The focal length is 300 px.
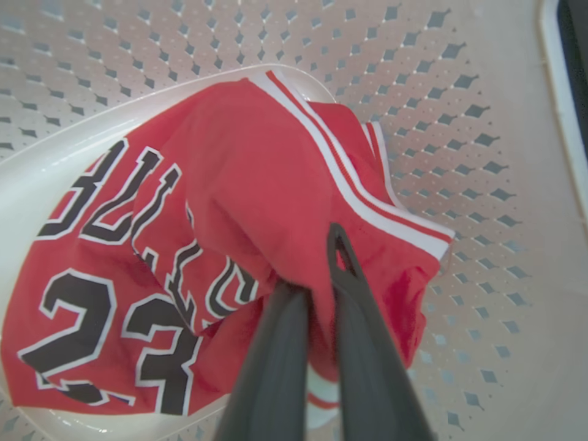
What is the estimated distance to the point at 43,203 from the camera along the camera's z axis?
17.4cm

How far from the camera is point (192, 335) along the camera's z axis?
0.523 feet

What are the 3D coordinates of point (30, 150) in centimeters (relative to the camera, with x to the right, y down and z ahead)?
(-13.4, -3.6, 16.1)

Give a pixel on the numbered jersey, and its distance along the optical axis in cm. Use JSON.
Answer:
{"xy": [97, 331], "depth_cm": 15.1}

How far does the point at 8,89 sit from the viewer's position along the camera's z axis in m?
0.12

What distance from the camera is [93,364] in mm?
150

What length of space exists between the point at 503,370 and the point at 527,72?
120 millimetres

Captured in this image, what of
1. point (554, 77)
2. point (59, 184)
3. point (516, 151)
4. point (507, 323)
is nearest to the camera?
point (554, 77)

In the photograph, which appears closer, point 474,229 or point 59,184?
point 474,229

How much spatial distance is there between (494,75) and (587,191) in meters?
0.05

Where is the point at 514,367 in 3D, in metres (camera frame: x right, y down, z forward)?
(0.094, 0.064, 0.116)

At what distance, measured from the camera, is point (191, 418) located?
0.19 metres

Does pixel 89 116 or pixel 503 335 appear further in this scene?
pixel 89 116

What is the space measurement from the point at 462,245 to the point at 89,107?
195 mm

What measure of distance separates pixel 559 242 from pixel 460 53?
0.08 meters

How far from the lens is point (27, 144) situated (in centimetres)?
15.7

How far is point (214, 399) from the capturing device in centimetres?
16.5

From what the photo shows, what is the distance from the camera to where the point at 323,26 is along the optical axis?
0.12 m
